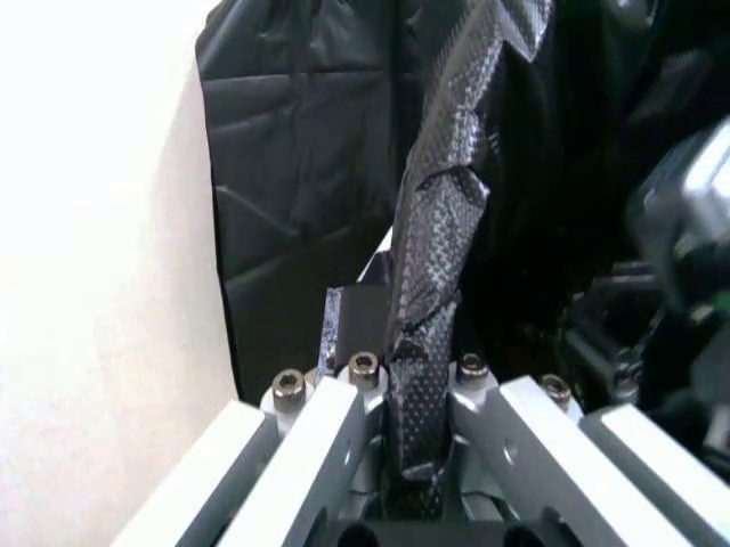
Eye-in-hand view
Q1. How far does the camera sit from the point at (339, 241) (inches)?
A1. The depth is 14.8 inches.

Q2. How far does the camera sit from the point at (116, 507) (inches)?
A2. The depth is 16.5 inches.

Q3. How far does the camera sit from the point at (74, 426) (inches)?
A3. The depth is 14.7 inches.

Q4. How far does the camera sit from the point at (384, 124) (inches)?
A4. The depth is 14.1 inches.

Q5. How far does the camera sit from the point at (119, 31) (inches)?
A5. The depth is 11.7 inches.

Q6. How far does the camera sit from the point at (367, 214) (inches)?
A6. The depth is 14.9 inches.

